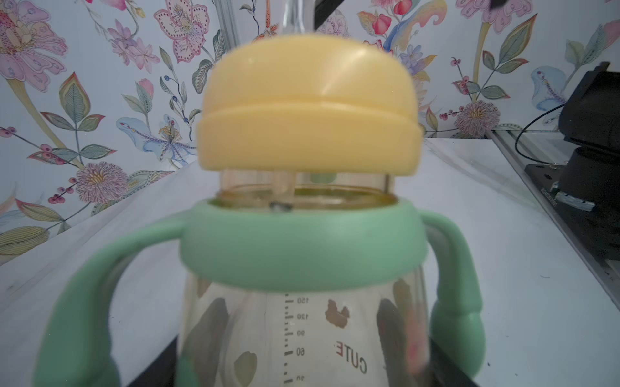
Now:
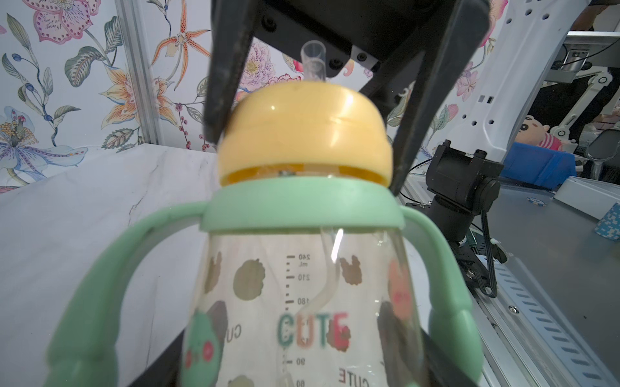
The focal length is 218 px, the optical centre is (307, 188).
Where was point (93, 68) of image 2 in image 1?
[208, 76]
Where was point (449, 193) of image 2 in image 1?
[599, 139]
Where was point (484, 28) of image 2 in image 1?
moved
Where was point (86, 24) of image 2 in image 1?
[201, 42]
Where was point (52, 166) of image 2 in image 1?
[190, 156]
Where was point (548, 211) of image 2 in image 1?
out of view
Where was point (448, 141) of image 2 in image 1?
[605, 63]
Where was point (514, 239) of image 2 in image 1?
out of view
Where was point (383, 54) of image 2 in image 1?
moved
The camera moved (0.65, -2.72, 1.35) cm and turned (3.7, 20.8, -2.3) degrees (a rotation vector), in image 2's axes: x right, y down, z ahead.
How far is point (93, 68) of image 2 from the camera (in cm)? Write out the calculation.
In image 1: (208, 76)
Lens distortion: small, but non-square pixels can throw off triangulation
Depth ≈ 52.2 cm
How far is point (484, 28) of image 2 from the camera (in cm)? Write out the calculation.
In image 1: it moved, so can't triangulate
Depth ≈ 7.8 cm
